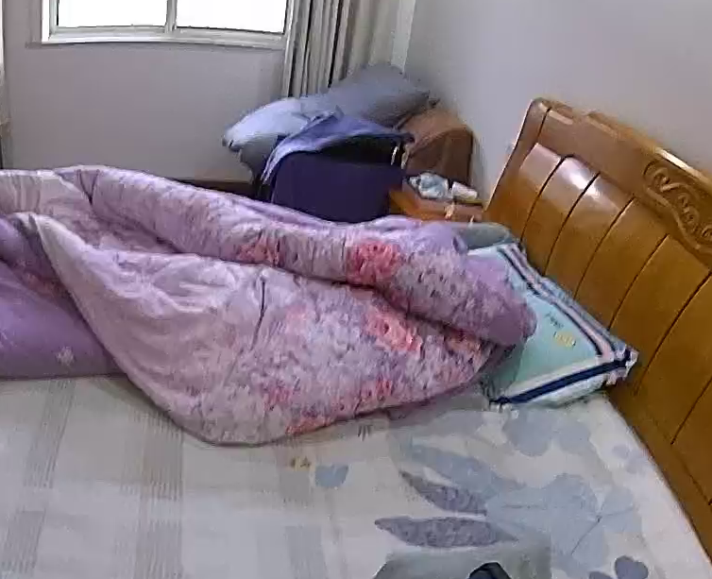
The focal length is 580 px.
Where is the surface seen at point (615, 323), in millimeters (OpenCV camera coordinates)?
(663, 55, 1381)

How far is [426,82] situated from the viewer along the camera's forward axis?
3009mm

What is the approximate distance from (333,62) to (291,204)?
1.193 m

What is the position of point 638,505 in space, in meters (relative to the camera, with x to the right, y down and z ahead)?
(0.601, 0.396, 1.038)

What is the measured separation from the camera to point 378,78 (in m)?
2.883

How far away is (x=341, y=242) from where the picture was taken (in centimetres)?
122.0

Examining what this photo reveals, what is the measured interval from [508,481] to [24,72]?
3124 millimetres

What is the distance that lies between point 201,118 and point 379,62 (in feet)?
3.425

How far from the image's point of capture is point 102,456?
0.878 meters

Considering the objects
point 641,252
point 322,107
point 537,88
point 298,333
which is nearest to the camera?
point 298,333

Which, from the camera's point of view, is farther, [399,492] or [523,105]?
[523,105]

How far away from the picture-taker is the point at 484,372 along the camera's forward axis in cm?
129.2

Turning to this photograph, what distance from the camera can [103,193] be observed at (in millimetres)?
1493

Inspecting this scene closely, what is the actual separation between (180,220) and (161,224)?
6.0 centimetres

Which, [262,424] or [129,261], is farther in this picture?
[129,261]

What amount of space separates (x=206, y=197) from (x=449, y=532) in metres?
0.986

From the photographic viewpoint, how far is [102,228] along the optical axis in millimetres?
1432

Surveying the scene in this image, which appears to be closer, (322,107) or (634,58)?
(634,58)

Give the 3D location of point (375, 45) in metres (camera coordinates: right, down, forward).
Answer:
(0.169, -1.394, 3.141)

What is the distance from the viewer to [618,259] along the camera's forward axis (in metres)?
1.414

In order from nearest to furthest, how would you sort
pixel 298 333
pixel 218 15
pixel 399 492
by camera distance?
pixel 399 492 < pixel 298 333 < pixel 218 15

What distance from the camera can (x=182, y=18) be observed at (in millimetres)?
3002

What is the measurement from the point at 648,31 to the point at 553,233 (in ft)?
2.297
